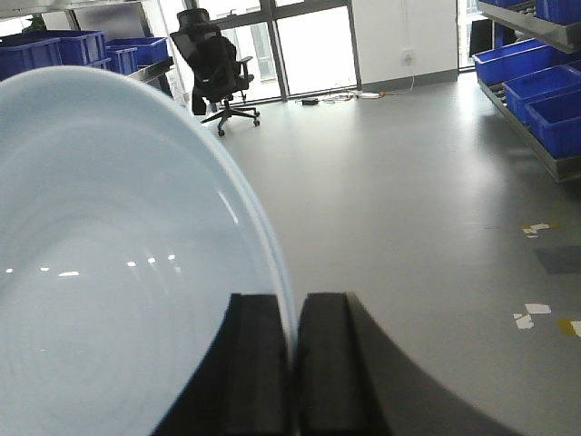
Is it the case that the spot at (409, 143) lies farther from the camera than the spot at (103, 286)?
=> Yes.
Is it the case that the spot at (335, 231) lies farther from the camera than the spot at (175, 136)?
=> Yes.
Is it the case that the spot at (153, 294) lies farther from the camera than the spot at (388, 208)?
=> No.
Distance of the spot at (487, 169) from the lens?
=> 244 cm.
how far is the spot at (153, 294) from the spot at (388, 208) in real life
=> 217 cm.
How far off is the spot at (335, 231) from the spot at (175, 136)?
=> 204 cm.
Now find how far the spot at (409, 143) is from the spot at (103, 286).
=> 302 cm.
